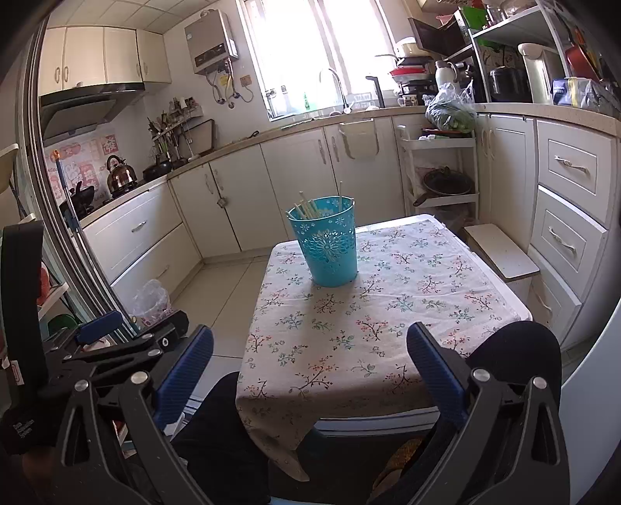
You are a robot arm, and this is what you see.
The range from the camera to the spot at pixel (288, 152) is 4 feet.
The spot at pixel (311, 106) and the spot at pixel (177, 281) are 5 feet apart.
The spot at pixel (443, 228) appears at a camera distance of 2 feet.
The spot at pixel (177, 281) lies at roughly 5 feet from the camera.
The additional distance from the camera to the spot at pixel (243, 59), beyond the spot at pixel (453, 124), is 2 feet.
